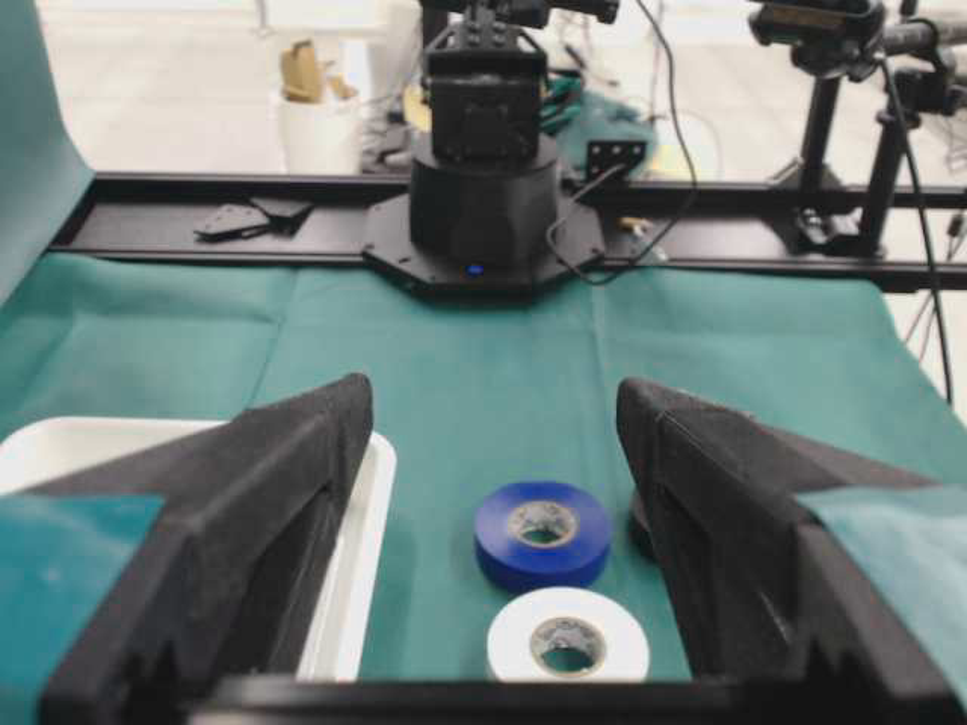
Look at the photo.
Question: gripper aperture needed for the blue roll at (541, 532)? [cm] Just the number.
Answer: 7.3

